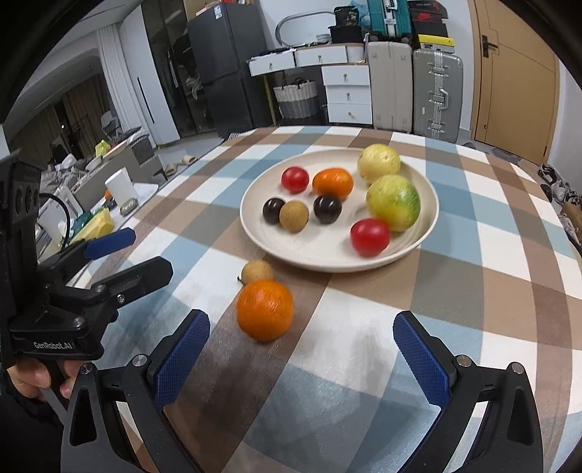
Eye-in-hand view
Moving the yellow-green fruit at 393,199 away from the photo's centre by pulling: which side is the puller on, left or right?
Right
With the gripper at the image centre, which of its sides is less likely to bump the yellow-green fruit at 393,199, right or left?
Left
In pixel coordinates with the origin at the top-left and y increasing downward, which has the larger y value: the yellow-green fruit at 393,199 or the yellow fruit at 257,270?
The yellow fruit
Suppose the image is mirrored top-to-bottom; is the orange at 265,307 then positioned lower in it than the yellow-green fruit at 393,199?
No
